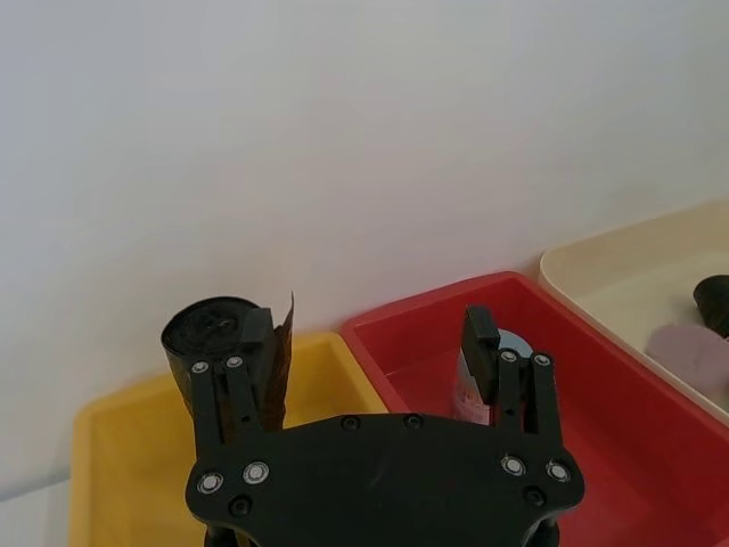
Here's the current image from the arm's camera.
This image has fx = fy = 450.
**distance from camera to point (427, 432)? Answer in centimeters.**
11.5

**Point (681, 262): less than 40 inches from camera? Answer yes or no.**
yes

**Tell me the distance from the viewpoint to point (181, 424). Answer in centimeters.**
33.1

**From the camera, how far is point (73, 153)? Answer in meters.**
0.235

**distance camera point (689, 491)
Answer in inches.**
12.3

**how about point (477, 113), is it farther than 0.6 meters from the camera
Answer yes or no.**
no

